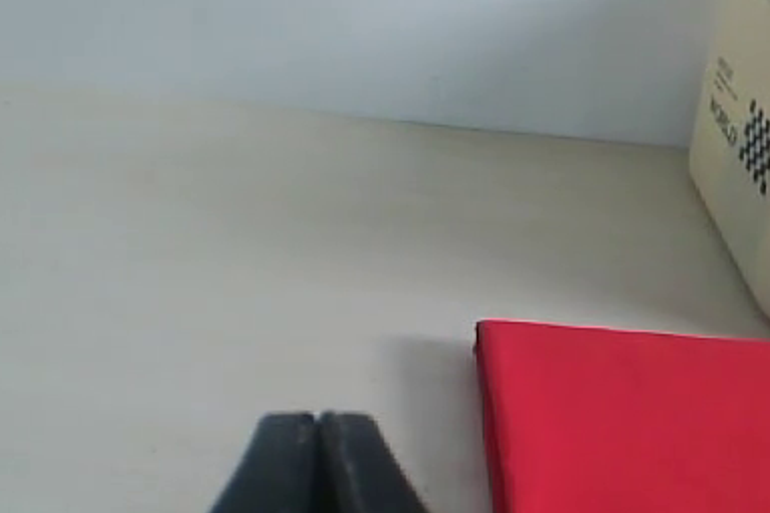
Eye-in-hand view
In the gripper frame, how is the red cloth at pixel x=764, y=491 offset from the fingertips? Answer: right by 0.165m, down by 0.153m, forward by 0.212m
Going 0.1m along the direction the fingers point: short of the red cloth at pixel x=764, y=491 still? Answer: yes
